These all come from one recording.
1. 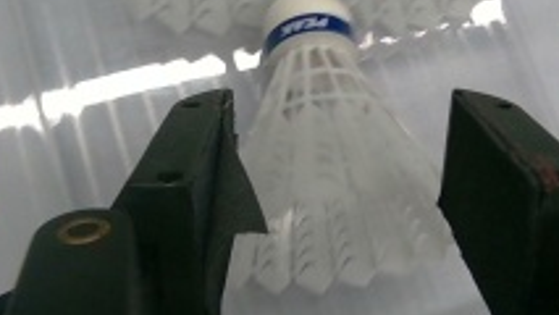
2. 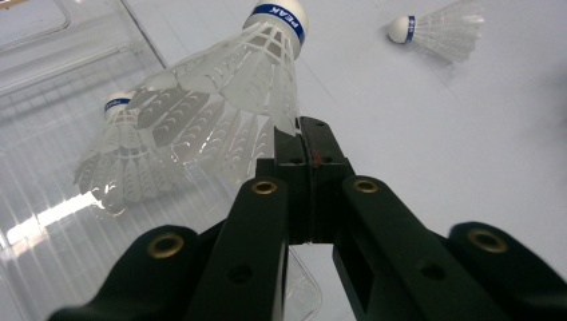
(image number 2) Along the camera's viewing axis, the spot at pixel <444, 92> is 30 cm out.
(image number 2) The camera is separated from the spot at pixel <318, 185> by 9 cm.
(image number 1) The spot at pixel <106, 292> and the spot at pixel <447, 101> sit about 14 cm from each other.
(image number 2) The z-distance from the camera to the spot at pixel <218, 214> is 23 cm.
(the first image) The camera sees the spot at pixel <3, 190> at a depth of 16 cm.
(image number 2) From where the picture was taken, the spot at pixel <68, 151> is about 22 cm away.
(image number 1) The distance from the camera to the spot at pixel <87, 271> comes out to 7 cm.
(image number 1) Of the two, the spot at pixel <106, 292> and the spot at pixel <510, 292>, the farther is the spot at pixel <510, 292>.
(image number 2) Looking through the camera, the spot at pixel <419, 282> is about 5 cm away.
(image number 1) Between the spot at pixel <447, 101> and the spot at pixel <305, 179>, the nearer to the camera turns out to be the spot at pixel <305, 179>.
